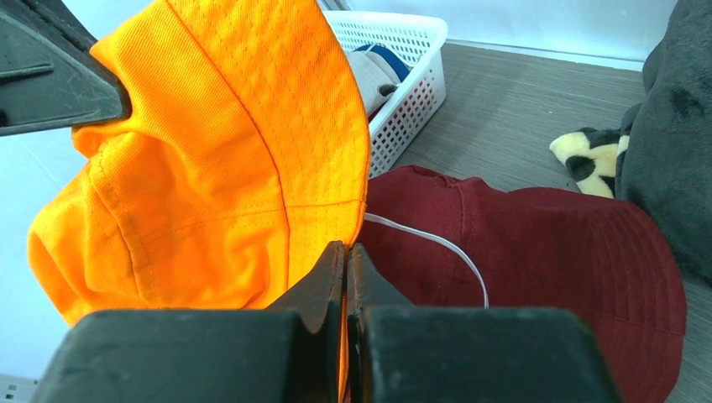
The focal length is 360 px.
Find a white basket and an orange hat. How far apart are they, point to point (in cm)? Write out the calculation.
White basket: pixel (414, 34), depth ≈ 48.9 cm
Orange hat: pixel (203, 207), depth ≈ 16.7 cm
Gap across the image ≈ 27.9 cm
Depth gap = 48.9 - 16.7 = 32.2 cm
Total distance = √(gap across the image² + depth gap²) = √(27.9² + 32.2²) = 42.6 cm
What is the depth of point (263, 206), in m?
0.168
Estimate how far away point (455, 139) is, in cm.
47.8
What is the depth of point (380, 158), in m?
0.483
